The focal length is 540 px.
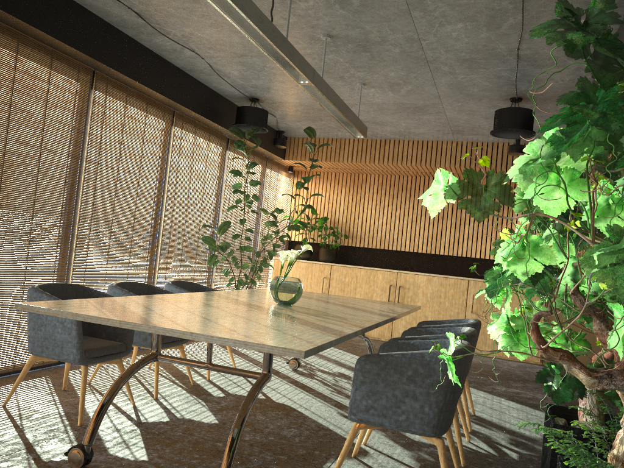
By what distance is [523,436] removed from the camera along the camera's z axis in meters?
4.70

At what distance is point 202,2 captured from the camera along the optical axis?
4760mm

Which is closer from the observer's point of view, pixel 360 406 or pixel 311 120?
pixel 360 406

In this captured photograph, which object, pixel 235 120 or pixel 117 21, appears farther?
pixel 235 120

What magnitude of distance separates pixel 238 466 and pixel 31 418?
1.63m

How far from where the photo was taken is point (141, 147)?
6.43m

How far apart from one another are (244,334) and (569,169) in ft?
7.35

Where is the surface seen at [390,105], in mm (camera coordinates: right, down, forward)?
(1063, -1728, 7282)

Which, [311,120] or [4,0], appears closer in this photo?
[4,0]

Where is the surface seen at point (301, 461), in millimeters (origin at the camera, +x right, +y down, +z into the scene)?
(-67, 1525, 3621)

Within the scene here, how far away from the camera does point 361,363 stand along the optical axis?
10.4 feet

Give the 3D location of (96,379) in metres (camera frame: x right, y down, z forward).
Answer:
(-2.04, 1.38, 5.11)

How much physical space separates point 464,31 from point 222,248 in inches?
172

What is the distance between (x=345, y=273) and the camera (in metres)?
9.92

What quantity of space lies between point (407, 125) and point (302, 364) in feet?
12.9

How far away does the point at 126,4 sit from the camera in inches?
195

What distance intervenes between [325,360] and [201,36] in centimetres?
429

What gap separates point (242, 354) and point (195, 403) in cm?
238

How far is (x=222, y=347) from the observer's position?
24.4 ft

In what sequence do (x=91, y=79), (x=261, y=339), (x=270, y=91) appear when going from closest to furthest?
1. (x=261, y=339)
2. (x=91, y=79)
3. (x=270, y=91)

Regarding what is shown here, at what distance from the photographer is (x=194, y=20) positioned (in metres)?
5.15

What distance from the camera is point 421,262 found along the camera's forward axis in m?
10.3

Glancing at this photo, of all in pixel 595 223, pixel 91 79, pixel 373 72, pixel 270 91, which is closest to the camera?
pixel 595 223
